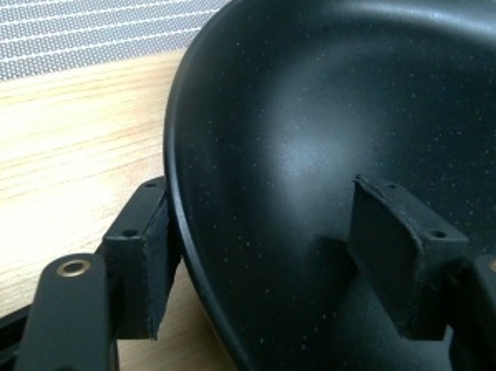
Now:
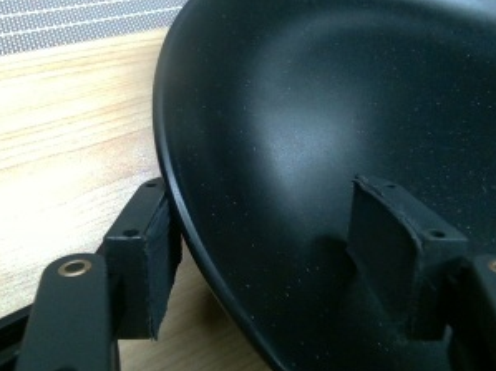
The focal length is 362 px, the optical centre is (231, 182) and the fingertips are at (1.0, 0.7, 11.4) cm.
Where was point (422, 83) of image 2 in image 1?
[442, 112]
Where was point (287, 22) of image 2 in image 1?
[302, 47]
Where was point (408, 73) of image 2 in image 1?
[427, 99]
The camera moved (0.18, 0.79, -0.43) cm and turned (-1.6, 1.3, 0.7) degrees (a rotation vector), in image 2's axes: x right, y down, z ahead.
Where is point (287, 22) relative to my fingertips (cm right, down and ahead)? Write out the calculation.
Same point in image 1: (302, 47)
Lens distortion: small, but the parallax is too slight for a reliable depth
Depth ≈ 16.5 cm
Right of the camera = (x − centre x) × depth ÷ focal length = (287 − 231) × 16.5 ÷ 362 = 2.6 cm
Down from the camera = (y − centre y) × depth ÷ focal length = (22 − 182) × 16.5 ÷ 362 = -7.3 cm
From the fingertips = (right, down, depth) − fingertips = (2.6, -7.3, 16.5) − (1.0, 0.7, 11.4) = (1.6, -8.0, 5.1) cm
Would the fingertips close on that exact spot? no
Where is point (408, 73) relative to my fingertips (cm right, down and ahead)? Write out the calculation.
Same point in image 1: (427, 99)
Lens distortion: small
With the camera's turn undone = (427, 99) rotated by (1.6, -1.3, -0.7) degrees = (417, 87)
Disparity in y = 87 − 73 = 14 px
Pixels from centre = 87 − 182 = -95 px
Depth = (focal length × move down − pixels from centre × move ahead) ÷ disparity = (362 × 0.79 − (-95) × (-0.43)) ÷ 14 = (285.98 − 40.85) ÷ 14 = 245.13 ÷ 14 = 17.5 cm
Right of the camera = (x − centre x) × depth ÷ focal length = (408 − 231) × 17.5 ÷ 362 = 8.6 cm
Down from the camera = (y − centre y) × depth ÷ focal length = (73 − 182) × 17.5 ÷ 362 = -5.3 cm
From the fingertips = (right, down, depth) − fingertips = (8.6, -5.3, 17.5) − (1.0, 0.7, 11.4) = (7.6, -6.0, 6.1) cm
Would the fingertips close on that exact spot? no
